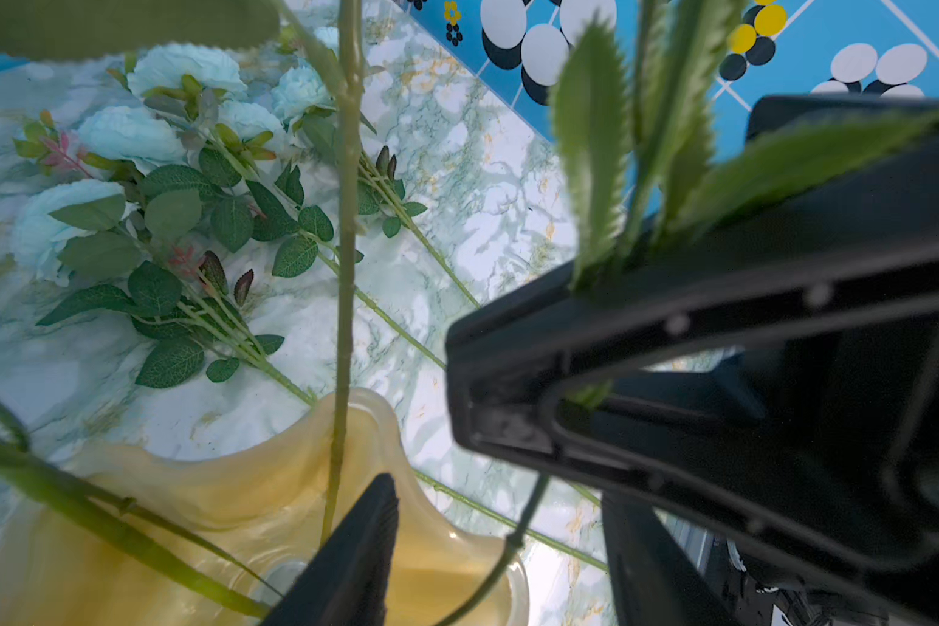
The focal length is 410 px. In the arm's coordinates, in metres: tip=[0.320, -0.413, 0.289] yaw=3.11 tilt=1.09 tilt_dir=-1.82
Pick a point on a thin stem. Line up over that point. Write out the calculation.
Thin stem: pixel (580, 555)
Where the gripper would land: (356, 530)
Gap right in the image ≈ 0.193 m
Gap up in the image ≈ -0.015 m
Image right, in the arm's axes = (cos(yaw), sin(yaw)) = (cos(3.11), sin(3.11)) = (-1.000, 0.032)
Image up, in the arm's axes = (-sin(yaw), cos(yaw)) = (-0.032, -1.000)
Move = gap right * image right + gap up * image up = 0.193 * (-1.000, 0.032) + (-0.015) * (-0.032, -1.000) = (-0.193, 0.021) m
Target = tip + move = (0.320, -0.413) + (-0.193, 0.021) = (0.127, -0.392) m
Length of the move = sqrt((-0.193)^2 + 0.021^2) = 0.194 m
Lined up before moving (within 0.02 m)? 0.194 >= 0.02, so no
